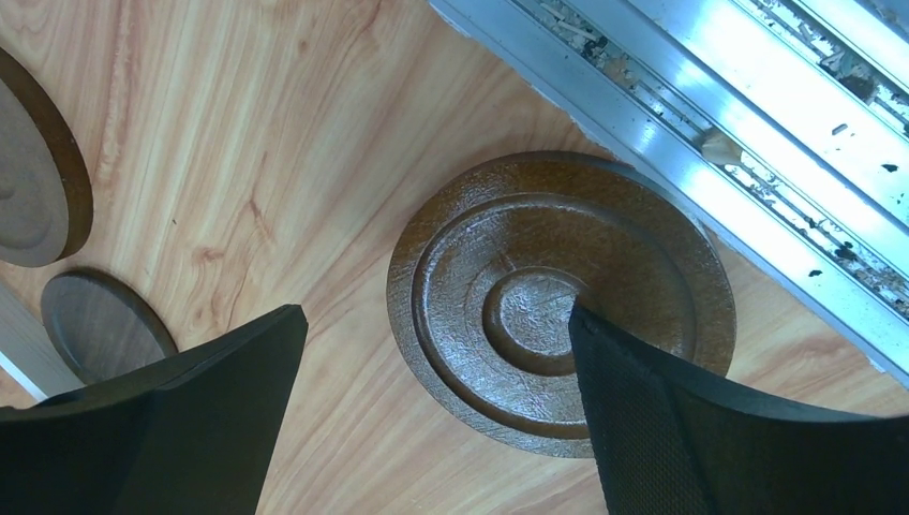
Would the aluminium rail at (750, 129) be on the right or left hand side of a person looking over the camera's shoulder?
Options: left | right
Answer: right
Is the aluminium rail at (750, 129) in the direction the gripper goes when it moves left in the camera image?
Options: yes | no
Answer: no
